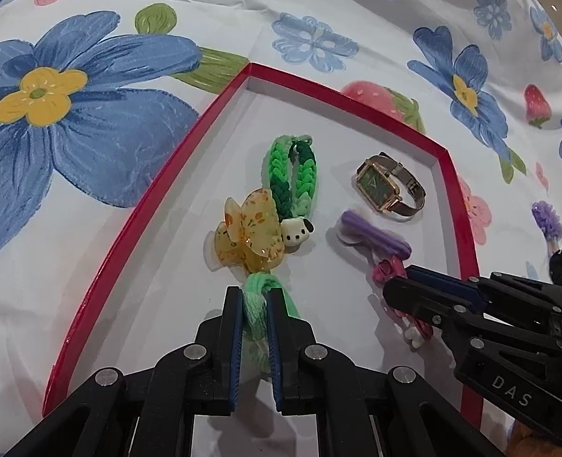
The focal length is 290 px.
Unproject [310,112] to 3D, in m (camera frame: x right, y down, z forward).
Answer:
(0.028, -0.103, 0.242)

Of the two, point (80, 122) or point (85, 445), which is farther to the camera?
point (80, 122)

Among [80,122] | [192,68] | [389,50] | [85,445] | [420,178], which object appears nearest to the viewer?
[85,445]

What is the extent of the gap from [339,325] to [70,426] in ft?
0.438

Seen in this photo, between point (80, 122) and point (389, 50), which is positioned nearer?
point (80, 122)

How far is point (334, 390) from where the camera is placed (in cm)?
6.3

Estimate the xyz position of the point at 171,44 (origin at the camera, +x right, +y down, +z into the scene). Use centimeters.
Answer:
(-9.8, -17.2, 21.6)

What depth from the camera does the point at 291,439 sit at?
0.355 feet

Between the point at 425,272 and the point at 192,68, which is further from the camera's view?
the point at 192,68

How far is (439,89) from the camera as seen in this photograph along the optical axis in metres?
0.363

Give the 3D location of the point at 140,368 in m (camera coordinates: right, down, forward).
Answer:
(-0.060, 0.062, 0.105)

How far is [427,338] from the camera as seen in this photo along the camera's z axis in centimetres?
14.9

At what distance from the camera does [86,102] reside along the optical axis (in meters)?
0.159

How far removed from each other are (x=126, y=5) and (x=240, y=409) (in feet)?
1.263

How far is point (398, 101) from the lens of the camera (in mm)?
289

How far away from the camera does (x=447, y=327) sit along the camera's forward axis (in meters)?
0.117

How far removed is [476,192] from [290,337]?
297 mm

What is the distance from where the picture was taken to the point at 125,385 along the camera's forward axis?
0.063 meters

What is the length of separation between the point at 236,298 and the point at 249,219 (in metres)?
0.046

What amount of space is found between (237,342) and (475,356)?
0.093 m

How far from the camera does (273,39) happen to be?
0.287 m

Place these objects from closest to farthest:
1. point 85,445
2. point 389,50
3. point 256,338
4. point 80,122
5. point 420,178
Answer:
point 85,445 < point 256,338 < point 80,122 < point 420,178 < point 389,50

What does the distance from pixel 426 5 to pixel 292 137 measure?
16.01 inches
